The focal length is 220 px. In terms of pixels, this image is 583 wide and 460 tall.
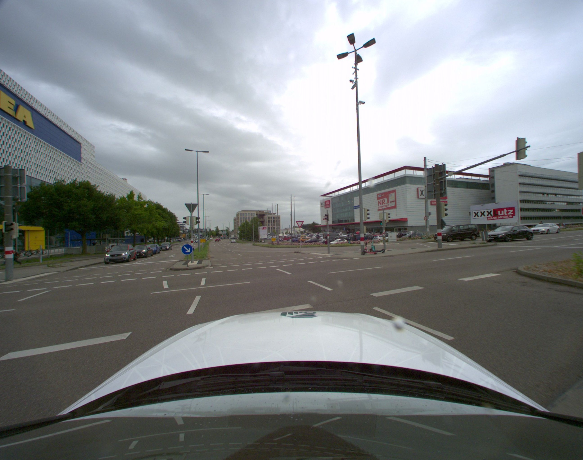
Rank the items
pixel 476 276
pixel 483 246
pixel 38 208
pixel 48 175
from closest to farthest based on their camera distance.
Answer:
1. pixel 476 276
2. pixel 483 246
3. pixel 38 208
4. pixel 48 175

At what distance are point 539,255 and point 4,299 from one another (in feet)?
67.4

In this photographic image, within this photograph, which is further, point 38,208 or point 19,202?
point 38,208

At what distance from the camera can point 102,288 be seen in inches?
319

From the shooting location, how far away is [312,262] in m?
12.1

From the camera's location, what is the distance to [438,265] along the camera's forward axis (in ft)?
28.9

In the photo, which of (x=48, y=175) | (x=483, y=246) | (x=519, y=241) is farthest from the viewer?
(x=48, y=175)

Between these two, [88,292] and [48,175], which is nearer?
[88,292]

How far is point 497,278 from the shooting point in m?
6.07

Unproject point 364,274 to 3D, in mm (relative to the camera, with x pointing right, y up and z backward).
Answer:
(2460, -1600, -7760)

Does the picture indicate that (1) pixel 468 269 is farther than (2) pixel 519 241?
No

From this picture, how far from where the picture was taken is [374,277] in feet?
23.2

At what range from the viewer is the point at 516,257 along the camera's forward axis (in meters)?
9.66

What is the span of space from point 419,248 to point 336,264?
11.3m

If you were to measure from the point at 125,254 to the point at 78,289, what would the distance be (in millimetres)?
12511

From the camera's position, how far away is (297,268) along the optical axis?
1018cm

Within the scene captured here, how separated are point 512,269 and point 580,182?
3.11 metres

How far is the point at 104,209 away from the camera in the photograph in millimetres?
30573

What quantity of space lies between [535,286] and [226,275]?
31.7 ft

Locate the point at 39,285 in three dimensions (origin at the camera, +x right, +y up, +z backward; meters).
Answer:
(-11.17, -2.45, -9.53)

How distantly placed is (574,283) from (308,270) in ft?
24.0

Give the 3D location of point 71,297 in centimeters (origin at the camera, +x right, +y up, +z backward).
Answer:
(-691, -211, -674)

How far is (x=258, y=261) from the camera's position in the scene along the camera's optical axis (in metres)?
14.4
